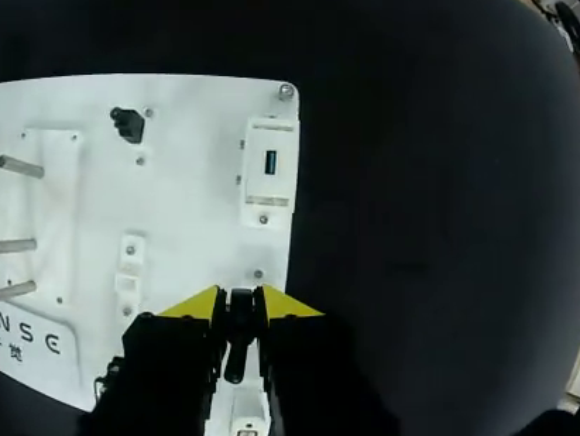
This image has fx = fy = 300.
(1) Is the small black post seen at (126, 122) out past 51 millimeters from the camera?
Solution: Yes.
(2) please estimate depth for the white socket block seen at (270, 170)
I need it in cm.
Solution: 14.8 centimeters.
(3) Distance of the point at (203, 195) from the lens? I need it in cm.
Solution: 16.3 centimeters.
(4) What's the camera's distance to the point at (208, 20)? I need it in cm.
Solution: 17.0 centimeters.
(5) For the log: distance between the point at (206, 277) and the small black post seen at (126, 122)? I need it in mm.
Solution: 95 millimeters.
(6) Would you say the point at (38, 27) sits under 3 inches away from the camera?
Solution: No.
